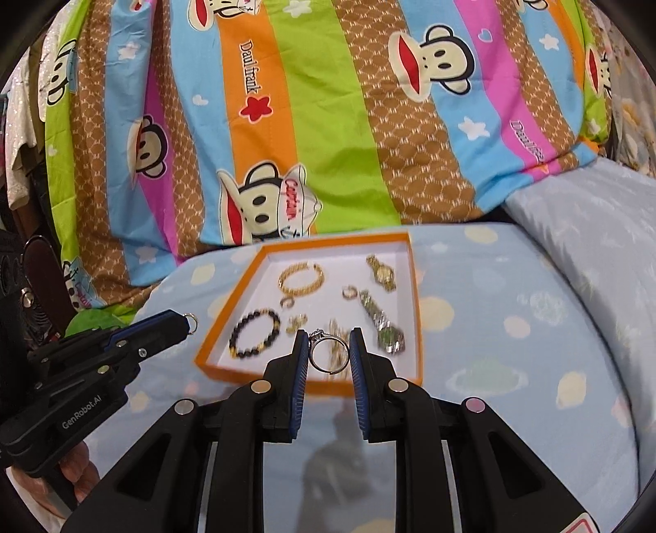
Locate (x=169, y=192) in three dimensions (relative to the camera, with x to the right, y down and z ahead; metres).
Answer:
(-0.417, -0.219, 0.539)

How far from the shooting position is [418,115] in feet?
1.289

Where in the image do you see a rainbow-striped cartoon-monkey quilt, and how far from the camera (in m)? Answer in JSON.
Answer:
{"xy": [328, 123], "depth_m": 0.419}

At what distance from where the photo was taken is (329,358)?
227mm

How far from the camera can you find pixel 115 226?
43.7 centimetres

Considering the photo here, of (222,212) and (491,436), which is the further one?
(222,212)

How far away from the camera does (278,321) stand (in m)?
0.275

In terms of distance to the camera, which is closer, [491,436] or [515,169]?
[491,436]

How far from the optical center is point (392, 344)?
0.703 feet

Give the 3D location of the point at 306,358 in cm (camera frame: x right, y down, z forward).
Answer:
(-1.0, 3.6, 10.8)

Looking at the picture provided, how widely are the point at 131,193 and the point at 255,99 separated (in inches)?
14.97

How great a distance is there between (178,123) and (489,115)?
711mm

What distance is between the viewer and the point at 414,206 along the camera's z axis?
38.4cm

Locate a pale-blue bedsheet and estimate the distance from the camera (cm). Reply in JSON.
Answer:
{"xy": [513, 369], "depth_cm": 16.4}

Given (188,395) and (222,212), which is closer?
(188,395)

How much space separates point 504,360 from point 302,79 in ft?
1.876

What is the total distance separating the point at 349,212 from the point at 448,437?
1.370 feet

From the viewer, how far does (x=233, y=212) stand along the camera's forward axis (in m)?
0.481

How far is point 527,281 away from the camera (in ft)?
0.755
